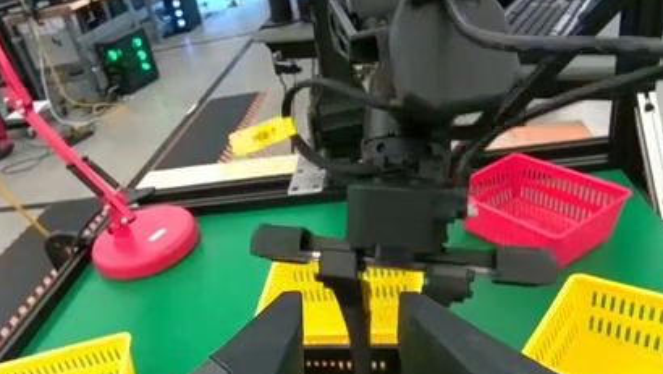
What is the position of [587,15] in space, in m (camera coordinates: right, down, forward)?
(0.289, -0.192, 0.623)

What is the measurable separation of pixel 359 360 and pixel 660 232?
16.15 inches

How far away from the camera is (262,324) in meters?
0.086

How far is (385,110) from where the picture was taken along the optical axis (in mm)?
300

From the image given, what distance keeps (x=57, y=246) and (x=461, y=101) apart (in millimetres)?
668

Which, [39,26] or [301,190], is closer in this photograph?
[301,190]

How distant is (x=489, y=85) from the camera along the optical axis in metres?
0.258

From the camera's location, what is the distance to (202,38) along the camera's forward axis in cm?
589.9

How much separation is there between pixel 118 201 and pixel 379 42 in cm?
47.7

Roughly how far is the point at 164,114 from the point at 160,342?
3833 millimetres

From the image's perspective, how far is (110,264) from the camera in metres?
0.657

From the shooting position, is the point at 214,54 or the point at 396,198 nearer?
the point at 396,198

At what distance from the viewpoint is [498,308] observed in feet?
1.664

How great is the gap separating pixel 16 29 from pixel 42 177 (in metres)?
1.862

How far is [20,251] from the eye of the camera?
2544 millimetres

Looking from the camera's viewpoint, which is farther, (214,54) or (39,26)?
(214,54)

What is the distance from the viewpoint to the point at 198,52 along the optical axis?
555.4cm

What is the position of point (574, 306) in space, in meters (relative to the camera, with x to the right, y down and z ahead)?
(0.204, 0.101, 0.444)

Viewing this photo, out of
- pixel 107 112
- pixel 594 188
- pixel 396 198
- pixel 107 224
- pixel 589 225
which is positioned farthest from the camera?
pixel 107 112

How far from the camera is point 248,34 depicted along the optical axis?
18.697ft

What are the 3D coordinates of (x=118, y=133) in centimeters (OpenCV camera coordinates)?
(-160.0, -39.8, 388.8)

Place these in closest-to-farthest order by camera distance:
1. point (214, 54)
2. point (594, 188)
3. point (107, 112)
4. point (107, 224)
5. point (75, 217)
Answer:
point (594, 188), point (107, 224), point (75, 217), point (107, 112), point (214, 54)

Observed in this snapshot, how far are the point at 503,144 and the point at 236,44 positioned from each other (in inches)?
201.38
